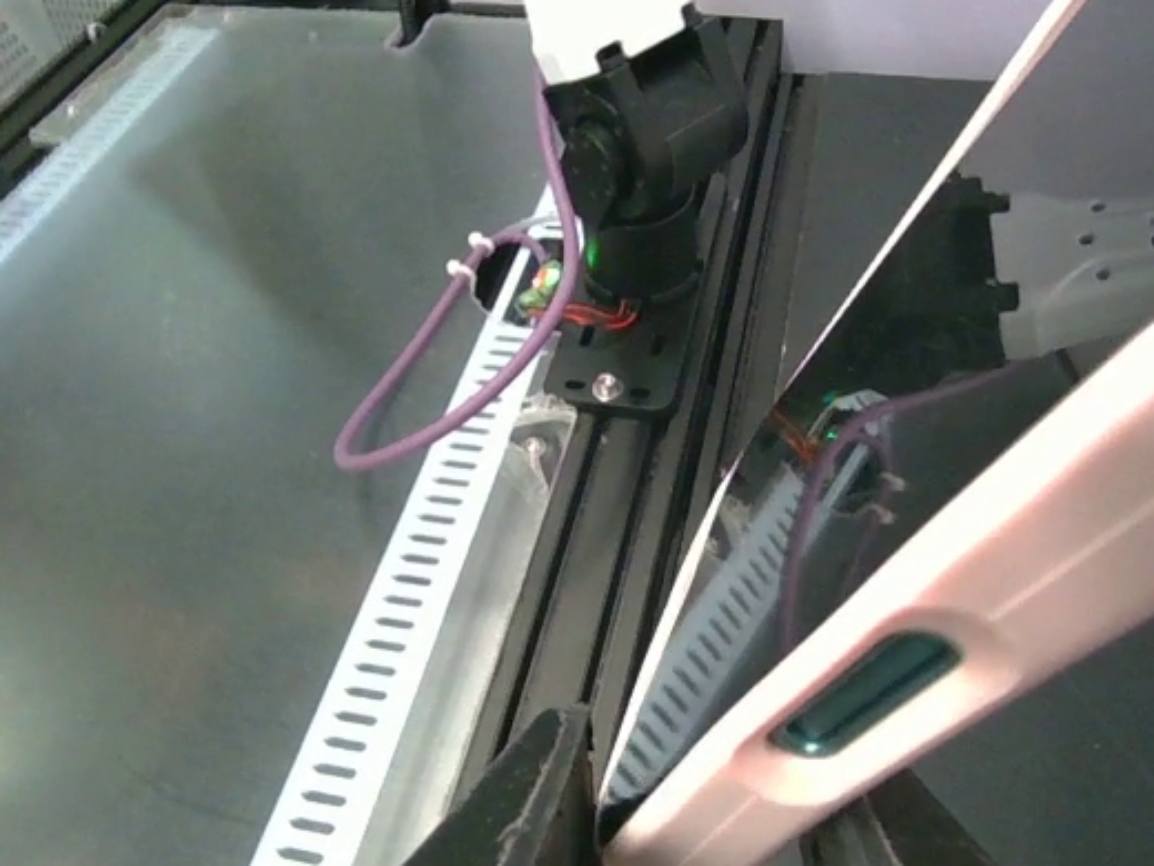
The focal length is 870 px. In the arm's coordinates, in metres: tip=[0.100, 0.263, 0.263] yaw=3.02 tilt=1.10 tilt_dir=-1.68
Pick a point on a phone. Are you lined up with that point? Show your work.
Phone: pixel (1104, 502)
Spot straight below the gripper: below the picture
Gap right in the picture ≈ 0.020 m
Gap up in the picture ≈ -0.008 m, ignoring height (the point only appears above the landing spot because of the viewpoint)
Picture right, in the arm's axes = (cos(yaw), sin(yaw)) = (cos(3.02), sin(3.02)) = (-0.993, 0.121)
Picture up, in the arm's axes = (-sin(yaw), cos(yaw)) = (-0.121, -0.993)
Move = gap right × picture right + gap up × picture up = 0.020 × (-0.993, 0.121) + (-0.008) × (-0.121, -0.993) = (-0.019, 0.010) m
Goal = tip + move = (0.100, 0.263) + (-0.019, 0.010) = (0.081, 0.273) m
Distance to move = √((-0.019)² + 0.010²) = 0.021 m
Lined up (within 0.02 m)? 0.021 ≥ 0.02, so no
